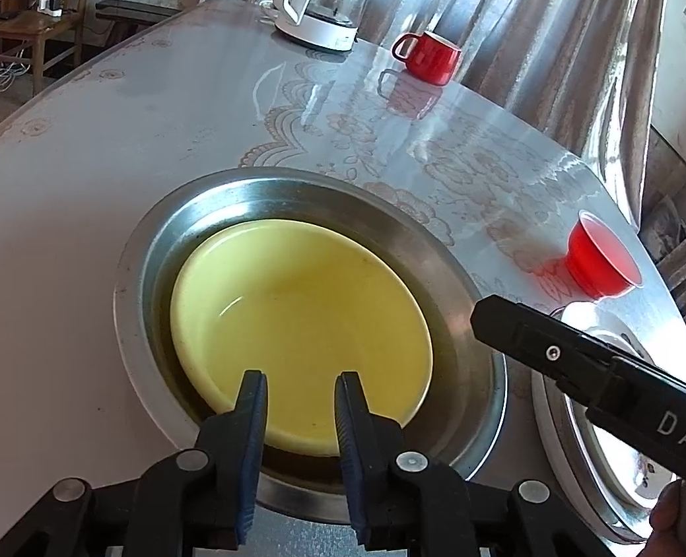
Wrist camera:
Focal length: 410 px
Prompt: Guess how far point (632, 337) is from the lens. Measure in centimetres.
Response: I'd say 30.5 centimetres.

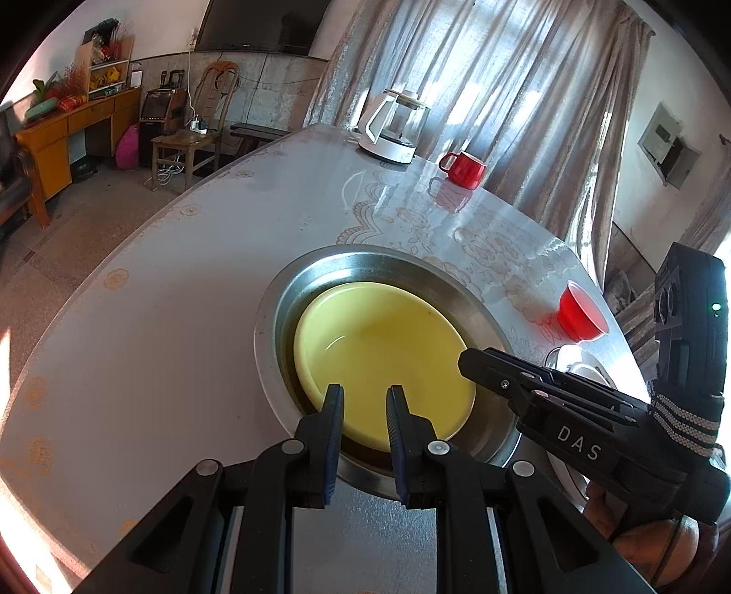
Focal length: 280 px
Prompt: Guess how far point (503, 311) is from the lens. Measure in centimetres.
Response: I'd say 32.7 centimetres.

